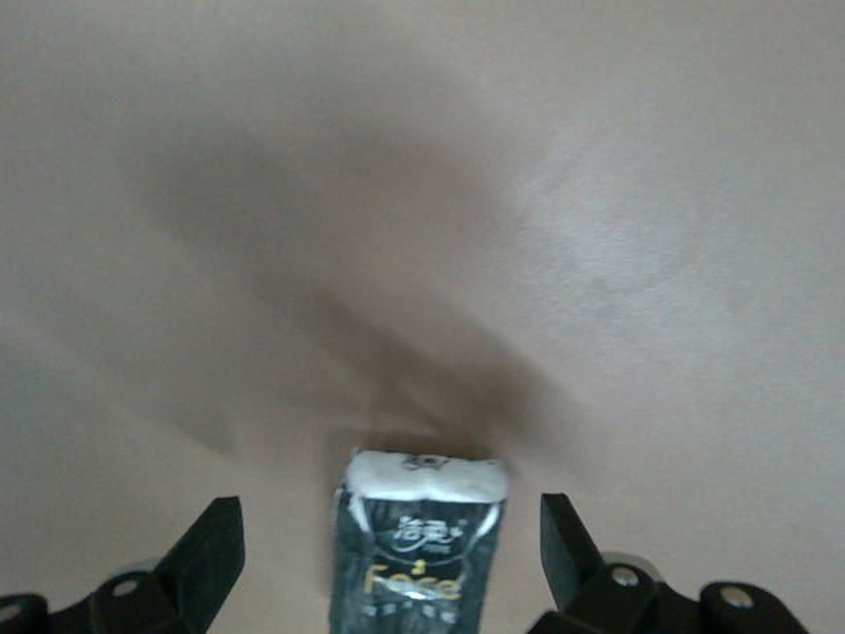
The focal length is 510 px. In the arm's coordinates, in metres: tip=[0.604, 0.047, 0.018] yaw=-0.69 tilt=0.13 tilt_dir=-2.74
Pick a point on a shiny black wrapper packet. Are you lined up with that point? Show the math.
Shiny black wrapper packet: at (416, 544)
Where the gripper would land: (392, 505)
Offset right in the image: about 0.008 m
Offset up in the image: about -0.009 m
Image right, in the arm's axes = (cos(yaw), sin(yaw)) = (cos(-0.69), sin(-0.69)) = (0.771, -0.637)
Image up, in the arm's axes = (-sin(yaw), cos(yaw)) = (0.637, 0.771)
Move = offset right * image right + offset up * image up = 0.008 * (0.771, -0.637) + (-0.009) * (0.637, 0.771) = (0.000, -0.012) m
New position = tip + move = (0.604, 0.047) + (0.000, -0.012) = (0.604, 0.035) m
Distance to move = sqrt(0.000^2 + (-0.012)^2) = 0.012 m
Lined up (within 0.02 m)? 0.012 < 0.02, so yes
